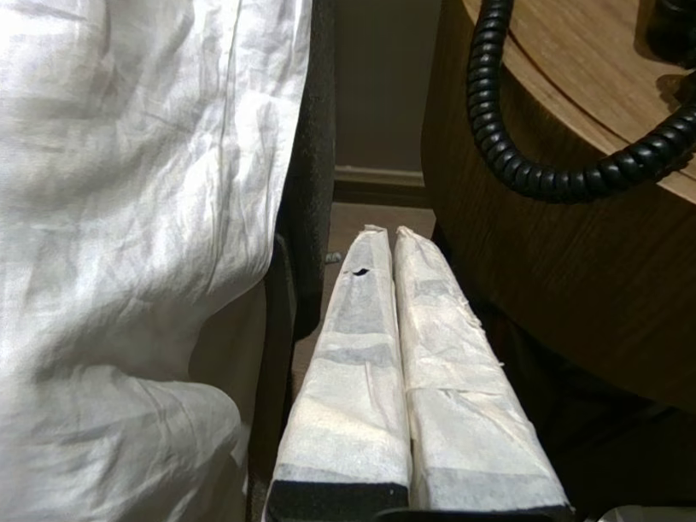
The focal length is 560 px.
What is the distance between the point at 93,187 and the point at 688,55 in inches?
10.16

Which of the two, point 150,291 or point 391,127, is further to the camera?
point 391,127

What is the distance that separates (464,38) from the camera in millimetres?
290

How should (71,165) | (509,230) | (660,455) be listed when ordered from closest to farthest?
(71,165) < (509,230) < (660,455)

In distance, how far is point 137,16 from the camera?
8.97 inches

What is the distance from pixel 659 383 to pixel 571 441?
0.49 meters

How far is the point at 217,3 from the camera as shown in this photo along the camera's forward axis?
0.864 ft

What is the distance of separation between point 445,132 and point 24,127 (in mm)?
247

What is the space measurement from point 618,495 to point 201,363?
672 millimetres

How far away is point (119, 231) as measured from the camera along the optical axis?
20.8cm

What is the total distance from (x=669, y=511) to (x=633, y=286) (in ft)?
1.20

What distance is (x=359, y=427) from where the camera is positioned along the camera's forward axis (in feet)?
0.27

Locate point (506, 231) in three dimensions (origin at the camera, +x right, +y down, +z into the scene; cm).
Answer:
(9.3, -1.7, 32.6)

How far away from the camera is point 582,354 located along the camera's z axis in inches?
13.85

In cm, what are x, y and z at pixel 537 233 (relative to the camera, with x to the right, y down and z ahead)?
(10.4, -1.5, 30.5)

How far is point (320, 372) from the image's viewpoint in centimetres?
9.1

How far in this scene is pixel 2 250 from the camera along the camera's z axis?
169 mm

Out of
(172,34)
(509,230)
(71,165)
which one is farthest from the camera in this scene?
(509,230)

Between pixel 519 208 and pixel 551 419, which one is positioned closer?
pixel 519 208

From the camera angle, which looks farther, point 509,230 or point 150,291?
point 509,230

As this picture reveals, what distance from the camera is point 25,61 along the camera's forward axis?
183 mm

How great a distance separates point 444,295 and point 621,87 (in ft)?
0.70

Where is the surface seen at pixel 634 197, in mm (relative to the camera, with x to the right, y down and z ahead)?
(126, -27, 244)
